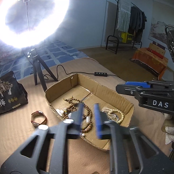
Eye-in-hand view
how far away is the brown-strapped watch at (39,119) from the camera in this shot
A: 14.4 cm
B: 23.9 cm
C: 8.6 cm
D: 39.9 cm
B
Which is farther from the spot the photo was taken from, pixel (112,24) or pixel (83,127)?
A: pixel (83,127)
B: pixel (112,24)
B
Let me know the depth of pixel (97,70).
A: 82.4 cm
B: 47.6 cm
B
